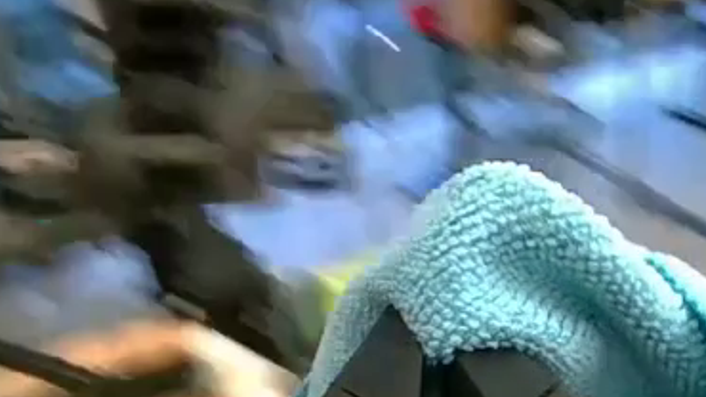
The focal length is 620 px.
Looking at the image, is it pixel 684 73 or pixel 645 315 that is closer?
pixel 645 315

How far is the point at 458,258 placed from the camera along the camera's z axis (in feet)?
0.303

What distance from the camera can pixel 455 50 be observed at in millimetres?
2680

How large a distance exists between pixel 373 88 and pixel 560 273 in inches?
148.24

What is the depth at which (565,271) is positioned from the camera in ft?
0.305

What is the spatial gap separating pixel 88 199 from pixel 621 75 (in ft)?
14.253

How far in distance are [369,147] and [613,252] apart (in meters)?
3.839

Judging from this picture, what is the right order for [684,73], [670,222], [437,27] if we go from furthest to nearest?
[684,73] > [437,27] > [670,222]

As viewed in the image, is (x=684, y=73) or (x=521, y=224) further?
(x=684, y=73)

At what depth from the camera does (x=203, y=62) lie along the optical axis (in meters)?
0.335

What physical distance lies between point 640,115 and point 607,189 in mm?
1039

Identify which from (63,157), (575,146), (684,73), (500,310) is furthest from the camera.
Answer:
(684,73)

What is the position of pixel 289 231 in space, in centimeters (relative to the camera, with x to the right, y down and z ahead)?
(-31.5, 17.0, 310.2)

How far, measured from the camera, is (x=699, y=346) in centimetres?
9.5

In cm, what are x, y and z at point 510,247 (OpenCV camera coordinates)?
(2.4, 0.7, 9.3)

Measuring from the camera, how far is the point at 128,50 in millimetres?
332

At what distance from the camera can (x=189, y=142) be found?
0.321m

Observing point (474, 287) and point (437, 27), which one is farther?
point (437, 27)

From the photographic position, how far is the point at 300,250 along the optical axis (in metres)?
2.917

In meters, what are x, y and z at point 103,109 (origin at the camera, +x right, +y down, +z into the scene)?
(-0.121, -0.043, 0.308)

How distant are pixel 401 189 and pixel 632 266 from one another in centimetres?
320.5

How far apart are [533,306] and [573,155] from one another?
3.481 m

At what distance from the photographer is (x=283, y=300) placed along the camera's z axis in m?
0.734
